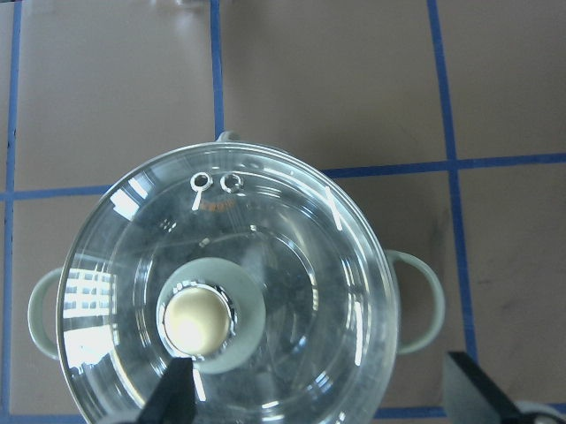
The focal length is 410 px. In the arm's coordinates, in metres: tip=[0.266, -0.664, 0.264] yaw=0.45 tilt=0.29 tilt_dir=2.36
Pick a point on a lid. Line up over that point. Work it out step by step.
Lid: at (299, 330)
Going straight down, the gripper lands at: (323, 320)
Offset right in the picture ≈ -0.022 m
Offset up in the picture ≈ -0.011 m
Picture right, in the arm's axes = (cos(yaw), sin(yaw)) = (cos(0.45), sin(0.45)) = (0.900, 0.435)
Picture up, in the arm's axes = (-sin(yaw), cos(yaw)) = (-0.435, 0.900)
Move = offset right × picture right + offset up × picture up = -0.022 × (0.900, 0.435) + (-0.011) × (-0.435, 0.900) = (-0.015, -0.019) m
Target = tip + move = (0.266, -0.664) + (-0.015, -0.019) = (0.251, -0.683) m
Distance to move = √((-0.015)² + (-0.019)²) = 0.024 m
Lined up before moving (within 0.02 m)? 0.024 ≥ 0.02, so no
